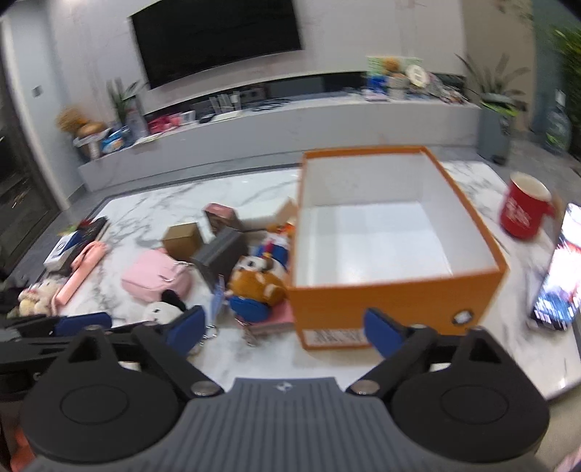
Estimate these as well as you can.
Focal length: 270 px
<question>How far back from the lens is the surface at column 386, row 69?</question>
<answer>About 144.0 cm.</answer>
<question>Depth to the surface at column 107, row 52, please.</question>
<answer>Close to 146.4 cm.</answer>
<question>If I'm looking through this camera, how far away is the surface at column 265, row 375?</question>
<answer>I'd estimate 27.9 cm.</answer>
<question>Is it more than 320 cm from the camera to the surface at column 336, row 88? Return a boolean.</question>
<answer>False</answer>
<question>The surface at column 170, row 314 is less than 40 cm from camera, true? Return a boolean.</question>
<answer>True</answer>
